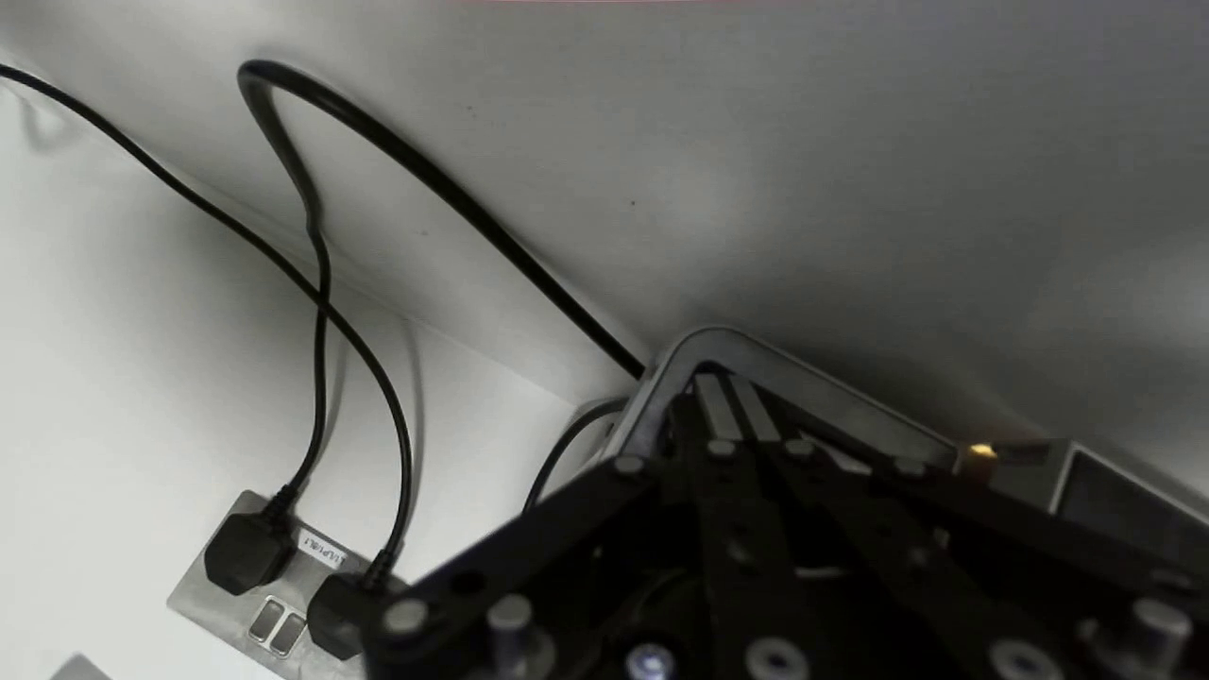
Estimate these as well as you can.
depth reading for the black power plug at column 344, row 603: 416 mm
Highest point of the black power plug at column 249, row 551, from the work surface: 214 mm
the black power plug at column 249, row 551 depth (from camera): 428 mm
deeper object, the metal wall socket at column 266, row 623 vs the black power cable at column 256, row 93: The metal wall socket
